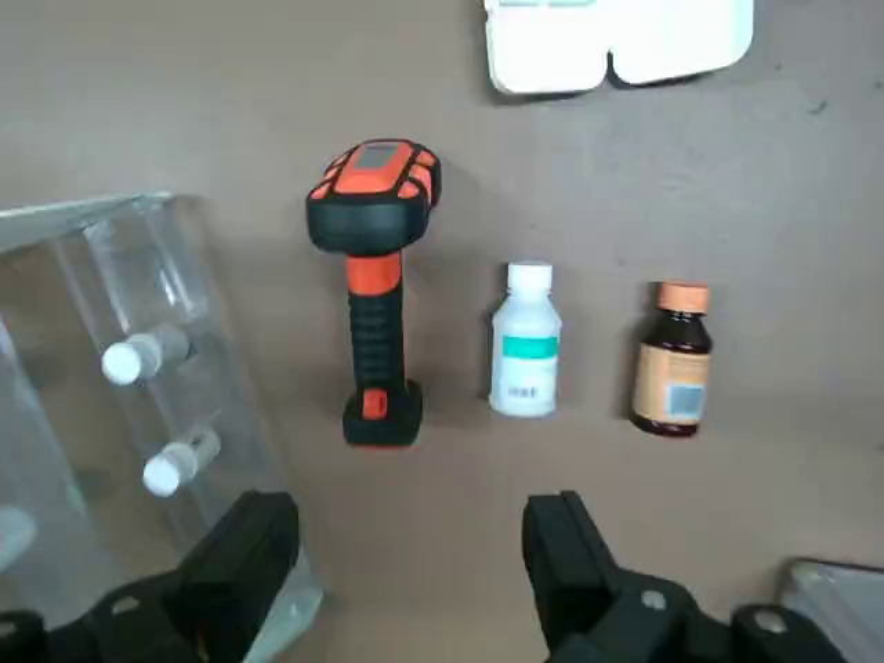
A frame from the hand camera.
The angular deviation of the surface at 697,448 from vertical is 90 deg.
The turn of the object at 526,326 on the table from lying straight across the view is 89 deg.
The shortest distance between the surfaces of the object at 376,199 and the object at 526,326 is 0.043 m.
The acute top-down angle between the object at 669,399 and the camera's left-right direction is 87 deg.
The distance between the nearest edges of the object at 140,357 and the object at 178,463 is 0.051 m.
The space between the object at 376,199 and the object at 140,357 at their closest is 0.141 m.
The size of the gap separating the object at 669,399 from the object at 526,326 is 0.053 m.
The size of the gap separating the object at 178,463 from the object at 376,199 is 0.132 m.
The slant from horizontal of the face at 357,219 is 4 deg.
